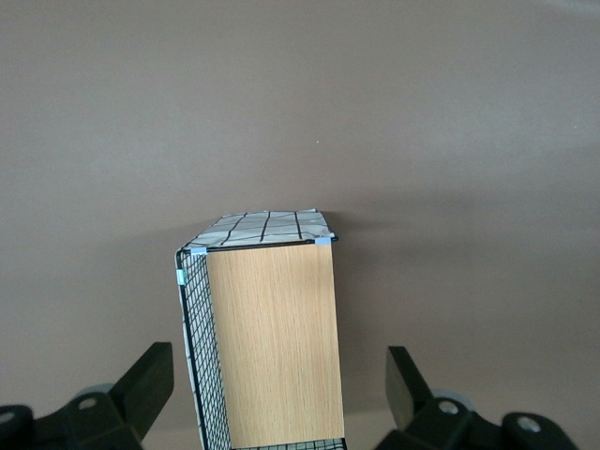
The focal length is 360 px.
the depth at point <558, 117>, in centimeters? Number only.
55.2
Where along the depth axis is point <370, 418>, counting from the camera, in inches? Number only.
24.2
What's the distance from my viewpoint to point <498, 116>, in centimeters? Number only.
54.7
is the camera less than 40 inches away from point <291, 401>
Yep.
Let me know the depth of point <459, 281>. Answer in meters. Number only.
0.583
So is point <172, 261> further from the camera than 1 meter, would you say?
Nope.
